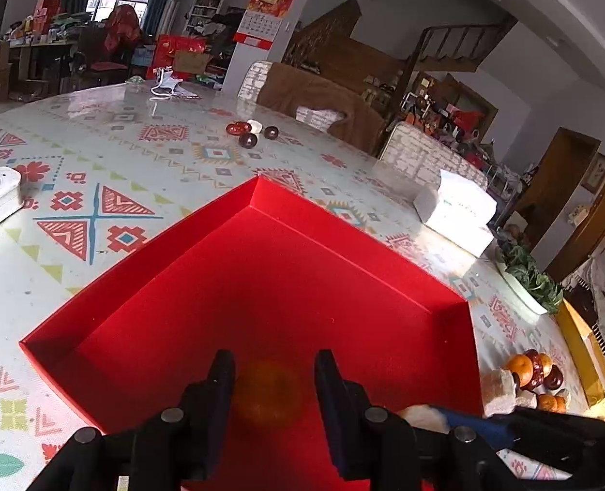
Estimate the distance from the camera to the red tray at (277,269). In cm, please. ~22.6 cm
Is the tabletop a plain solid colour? No, it's patterned.
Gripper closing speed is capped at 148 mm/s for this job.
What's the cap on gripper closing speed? 148 mm/s
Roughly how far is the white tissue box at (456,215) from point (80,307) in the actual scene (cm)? ~50.4 cm
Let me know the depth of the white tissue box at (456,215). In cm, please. ~45.0 cm
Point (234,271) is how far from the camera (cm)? ~20.5 cm
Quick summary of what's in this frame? A black two-fingered gripper is over a shallow red tray on a patterned tabletop in a cluttered room, with a round orange item between the fingers.
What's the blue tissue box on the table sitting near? It's white, not blue; it's near the dish of leafy greens.
